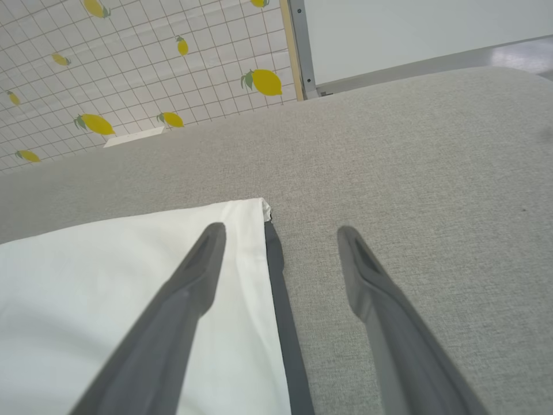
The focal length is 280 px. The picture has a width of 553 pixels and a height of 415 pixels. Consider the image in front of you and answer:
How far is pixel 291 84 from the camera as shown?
808mm

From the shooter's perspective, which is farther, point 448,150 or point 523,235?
point 448,150

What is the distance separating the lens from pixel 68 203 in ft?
1.071

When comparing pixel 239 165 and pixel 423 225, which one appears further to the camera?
pixel 239 165

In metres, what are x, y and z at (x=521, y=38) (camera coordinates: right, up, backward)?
(0.779, 0.539, -0.875)

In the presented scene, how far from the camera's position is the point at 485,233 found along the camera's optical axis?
0.207 meters

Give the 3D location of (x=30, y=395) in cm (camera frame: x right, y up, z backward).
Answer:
(-17.2, -13.1, -18.5)

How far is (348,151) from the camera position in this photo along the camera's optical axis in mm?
291

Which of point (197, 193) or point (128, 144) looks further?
point (128, 144)

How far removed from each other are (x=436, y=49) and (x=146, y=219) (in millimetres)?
1036

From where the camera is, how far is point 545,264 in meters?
0.185

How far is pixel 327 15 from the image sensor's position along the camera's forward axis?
2.703ft

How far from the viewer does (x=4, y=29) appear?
672mm

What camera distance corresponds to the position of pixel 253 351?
18.0 cm

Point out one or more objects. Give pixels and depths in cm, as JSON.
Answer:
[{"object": "garment", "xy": [75, 300], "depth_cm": 22.4}]

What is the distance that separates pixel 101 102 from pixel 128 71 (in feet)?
0.473

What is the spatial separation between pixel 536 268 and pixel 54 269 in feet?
1.241

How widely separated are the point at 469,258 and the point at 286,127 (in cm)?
22.9
